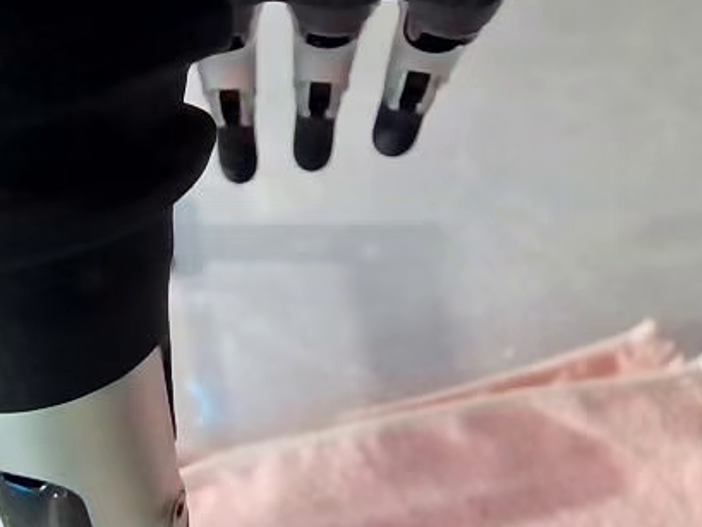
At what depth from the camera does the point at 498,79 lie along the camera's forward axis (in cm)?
36.5

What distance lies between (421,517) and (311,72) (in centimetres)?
24.9

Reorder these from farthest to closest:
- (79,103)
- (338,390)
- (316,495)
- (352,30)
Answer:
(338,390) > (316,495) > (352,30) > (79,103)

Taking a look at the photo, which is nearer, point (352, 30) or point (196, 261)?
point (352, 30)

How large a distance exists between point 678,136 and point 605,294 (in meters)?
0.114

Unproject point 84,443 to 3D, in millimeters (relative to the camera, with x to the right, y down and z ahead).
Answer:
(-37, 25, 69)

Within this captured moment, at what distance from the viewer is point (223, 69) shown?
132mm

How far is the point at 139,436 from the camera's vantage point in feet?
0.249

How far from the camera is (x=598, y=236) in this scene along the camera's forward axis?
35.5 cm

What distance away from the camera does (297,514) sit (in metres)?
0.296

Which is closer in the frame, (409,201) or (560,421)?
(560,421)

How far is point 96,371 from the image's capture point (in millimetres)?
65

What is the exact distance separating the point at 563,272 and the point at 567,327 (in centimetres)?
3.5

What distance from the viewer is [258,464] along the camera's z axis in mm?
298

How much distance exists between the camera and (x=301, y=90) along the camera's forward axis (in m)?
0.161

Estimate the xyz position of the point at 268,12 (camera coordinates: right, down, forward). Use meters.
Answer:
(-0.061, -0.187, 0.378)

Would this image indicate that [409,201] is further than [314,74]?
Yes

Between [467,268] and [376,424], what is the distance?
0.403ft

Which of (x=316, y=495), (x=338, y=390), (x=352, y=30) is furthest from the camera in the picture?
(x=338, y=390)

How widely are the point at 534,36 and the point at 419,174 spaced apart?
122 millimetres

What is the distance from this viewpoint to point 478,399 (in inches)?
11.98

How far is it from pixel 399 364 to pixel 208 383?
0.439ft

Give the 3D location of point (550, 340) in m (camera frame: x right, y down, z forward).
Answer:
(0.127, 0.049, 0.351)
